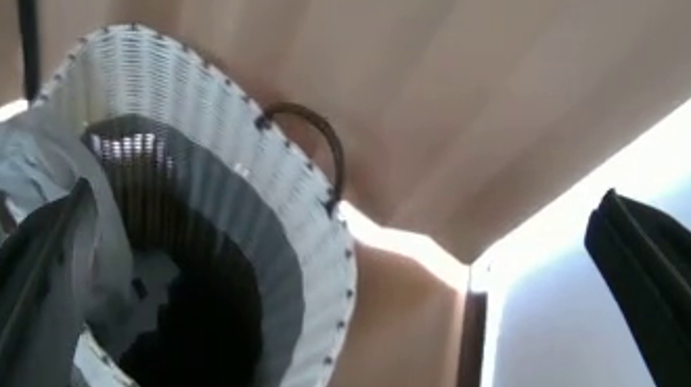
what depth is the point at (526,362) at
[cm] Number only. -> 110.2
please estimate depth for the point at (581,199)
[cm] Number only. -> 110.3
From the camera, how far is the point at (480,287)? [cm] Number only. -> 132.4
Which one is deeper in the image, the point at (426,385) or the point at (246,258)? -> point at (426,385)
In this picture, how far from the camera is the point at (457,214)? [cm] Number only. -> 124.6
